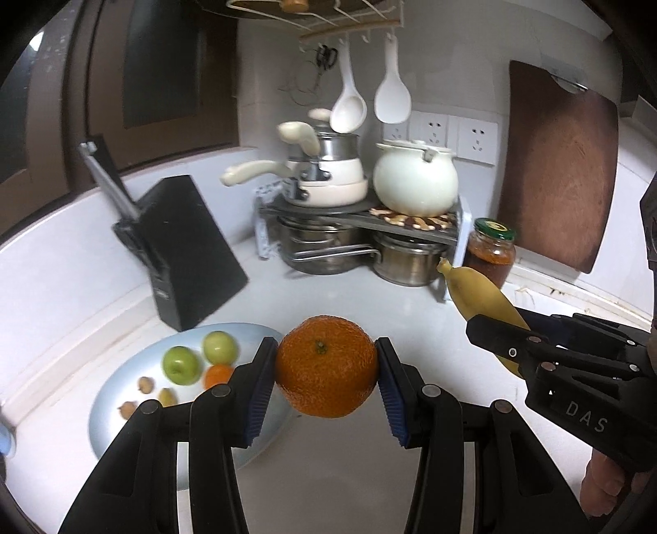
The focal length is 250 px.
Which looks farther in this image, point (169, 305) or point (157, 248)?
point (169, 305)

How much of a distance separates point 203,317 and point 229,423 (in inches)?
14.45

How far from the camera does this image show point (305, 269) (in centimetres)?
51.1

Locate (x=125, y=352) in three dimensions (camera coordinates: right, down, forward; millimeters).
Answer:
(-338, 123, 313)

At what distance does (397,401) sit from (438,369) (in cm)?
27.0

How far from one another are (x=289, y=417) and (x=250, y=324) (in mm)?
146

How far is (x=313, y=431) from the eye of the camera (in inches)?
9.32

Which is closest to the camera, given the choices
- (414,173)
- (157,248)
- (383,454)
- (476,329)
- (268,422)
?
(476,329)

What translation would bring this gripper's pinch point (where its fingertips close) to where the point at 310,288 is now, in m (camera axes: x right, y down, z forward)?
(-0.028, -0.018, 0.341)

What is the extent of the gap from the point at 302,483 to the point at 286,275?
387 millimetres

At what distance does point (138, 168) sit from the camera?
34.2 cm

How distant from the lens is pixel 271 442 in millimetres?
224

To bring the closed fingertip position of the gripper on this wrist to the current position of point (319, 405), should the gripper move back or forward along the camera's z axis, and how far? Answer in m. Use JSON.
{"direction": "back", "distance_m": 0.038}

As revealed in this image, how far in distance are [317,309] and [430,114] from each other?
45.8 cm

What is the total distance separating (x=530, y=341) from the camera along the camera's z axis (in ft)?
0.29

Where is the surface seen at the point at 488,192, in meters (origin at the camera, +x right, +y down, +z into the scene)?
(0.342, -0.181, 0.430)

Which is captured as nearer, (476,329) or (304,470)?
(476,329)

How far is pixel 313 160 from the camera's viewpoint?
410mm

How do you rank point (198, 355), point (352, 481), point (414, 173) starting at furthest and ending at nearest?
point (414, 173) > point (198, 355) > point (352, 481)

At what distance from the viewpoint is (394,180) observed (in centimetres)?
38.9

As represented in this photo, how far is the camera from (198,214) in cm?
32.6

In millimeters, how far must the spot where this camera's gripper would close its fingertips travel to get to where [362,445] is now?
170

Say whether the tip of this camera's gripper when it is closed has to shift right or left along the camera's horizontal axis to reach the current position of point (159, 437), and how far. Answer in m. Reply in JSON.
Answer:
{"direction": "left", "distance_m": 0.050}

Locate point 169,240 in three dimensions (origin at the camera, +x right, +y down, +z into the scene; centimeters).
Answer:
(-21.2, -5.2, 29.3)

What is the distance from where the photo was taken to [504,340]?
0.344ft

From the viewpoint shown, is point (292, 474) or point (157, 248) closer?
point (292, 474)

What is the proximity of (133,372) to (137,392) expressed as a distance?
0.105 ft
